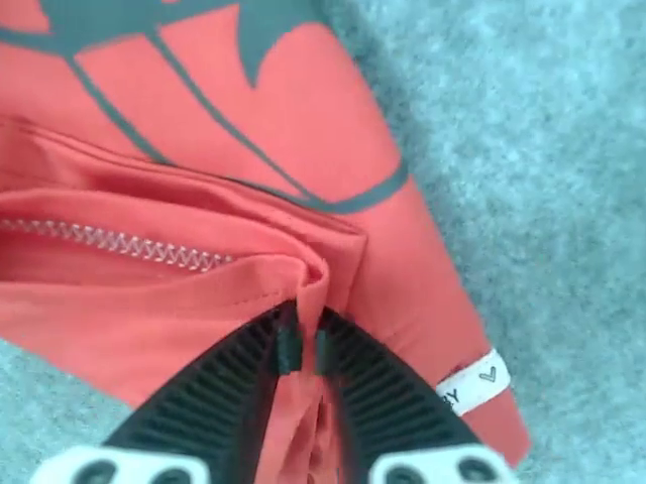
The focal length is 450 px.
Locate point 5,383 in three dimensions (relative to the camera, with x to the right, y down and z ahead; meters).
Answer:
(-0.122, 0.053, 0.168)

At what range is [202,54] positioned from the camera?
10.4cm

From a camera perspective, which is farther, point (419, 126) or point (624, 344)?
point (624, 344)

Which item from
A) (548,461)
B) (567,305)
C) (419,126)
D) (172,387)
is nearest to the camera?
(172,387)

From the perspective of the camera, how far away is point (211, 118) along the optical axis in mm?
109

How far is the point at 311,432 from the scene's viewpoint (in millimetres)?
127

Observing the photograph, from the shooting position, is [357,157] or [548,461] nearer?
[357,157]

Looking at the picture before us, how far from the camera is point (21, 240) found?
12.8 centimetres

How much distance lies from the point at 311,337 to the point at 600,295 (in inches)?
3.44

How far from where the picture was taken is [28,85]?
0.109 metres

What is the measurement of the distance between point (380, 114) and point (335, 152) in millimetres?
14

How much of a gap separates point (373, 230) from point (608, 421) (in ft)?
0.386

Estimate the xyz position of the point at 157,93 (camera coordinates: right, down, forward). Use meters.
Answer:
(-0.041, -0.035, 0.108)

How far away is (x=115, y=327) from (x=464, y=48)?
0.123 metres

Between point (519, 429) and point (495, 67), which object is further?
point (519, 429)

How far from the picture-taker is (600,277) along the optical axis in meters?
0.134

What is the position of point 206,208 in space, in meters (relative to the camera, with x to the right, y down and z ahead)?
(-0.033, -0.009, 0.120)

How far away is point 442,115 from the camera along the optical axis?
0.117 metres

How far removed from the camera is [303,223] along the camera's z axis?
0.117m

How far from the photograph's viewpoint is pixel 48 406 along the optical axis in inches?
6.79

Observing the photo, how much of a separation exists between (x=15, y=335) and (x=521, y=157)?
0.512 feet

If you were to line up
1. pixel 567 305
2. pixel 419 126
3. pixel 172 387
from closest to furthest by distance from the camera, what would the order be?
1. pixel 172 387
2. pixel 419 126
3. pixel 567 305

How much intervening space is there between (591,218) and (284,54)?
93mm
